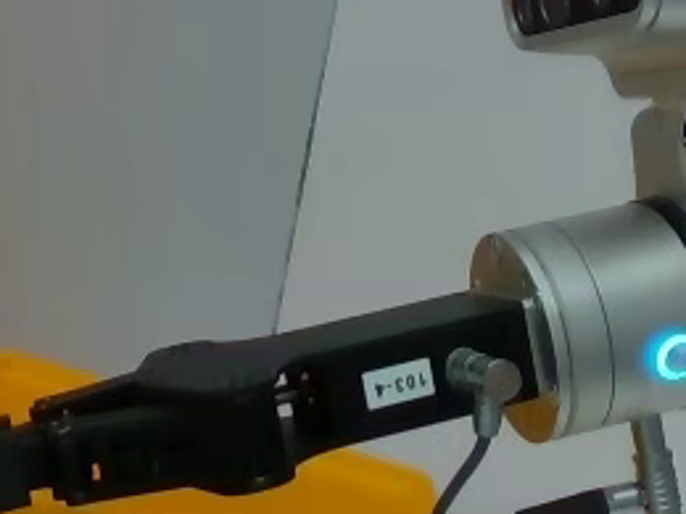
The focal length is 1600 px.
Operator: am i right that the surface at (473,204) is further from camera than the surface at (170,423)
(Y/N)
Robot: Y
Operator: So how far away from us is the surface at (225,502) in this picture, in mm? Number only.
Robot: 590
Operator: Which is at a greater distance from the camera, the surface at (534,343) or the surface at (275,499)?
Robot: surface at (275,499)
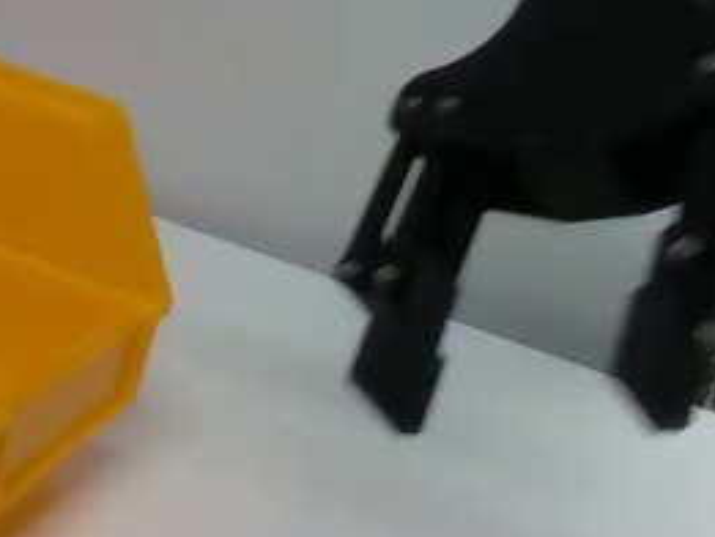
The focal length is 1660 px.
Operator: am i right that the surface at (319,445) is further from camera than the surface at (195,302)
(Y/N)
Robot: N
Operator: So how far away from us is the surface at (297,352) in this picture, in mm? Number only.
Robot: 749
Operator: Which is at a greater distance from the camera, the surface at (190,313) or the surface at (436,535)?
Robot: surface at (190,313)
